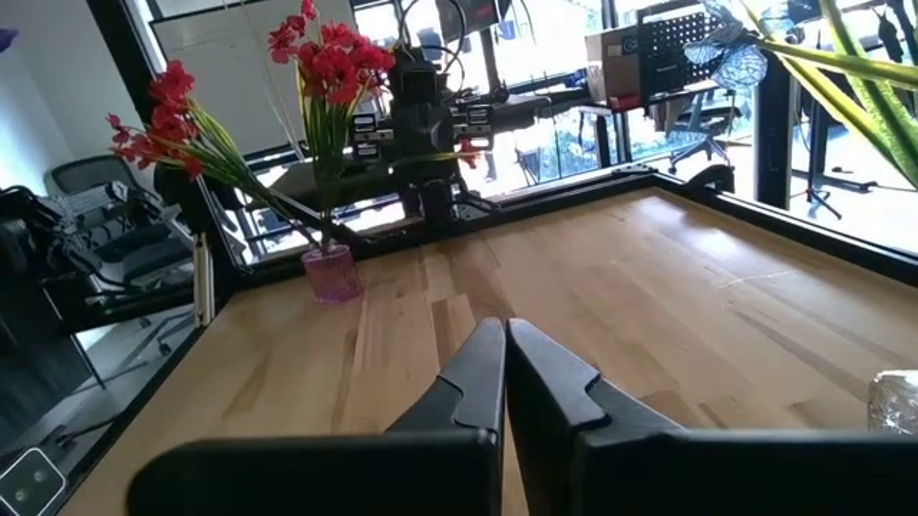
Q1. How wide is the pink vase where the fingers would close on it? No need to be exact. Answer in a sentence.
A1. The pink vase is approximately 6 cm in width.

